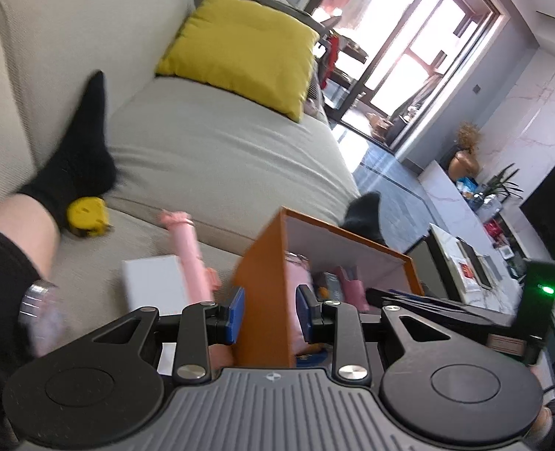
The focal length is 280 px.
[request] Check the photo: how much farther is the spot at column 332, row 61 than the white box located at column 153, row 281 (meters)? Format: JSON
[reply] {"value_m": 1.299}
[request] Need to know if the spot at column 41, row 158 is further from the camera than the spot at column 406, row 162. Format: JSON
[reply] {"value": false}
[request] Q: distance between the spot at column 268, row 296 and the white box located at column 153, row 281 (meters)? Format: JSON
[reply] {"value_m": 0.110}
[request] How far is the spot at column 457, row 100 from me, looking through this camera (meters)? Format: JSON
[reply] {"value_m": 2.223}
[request] The spot at column 268, row 296 is how far from the camera (meters)? Format: JSON
[reply] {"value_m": 0.235}
[request] How far off is the spot at column 194, row 185 from whoever took this picture (meters)? Format: JSON
[reply] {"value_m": 0.403}
[request] Tell me the distance from the viewpoint to the spot at column 49, row 116. Give it in meters. Format: JSON
[reply] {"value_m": 0.260}
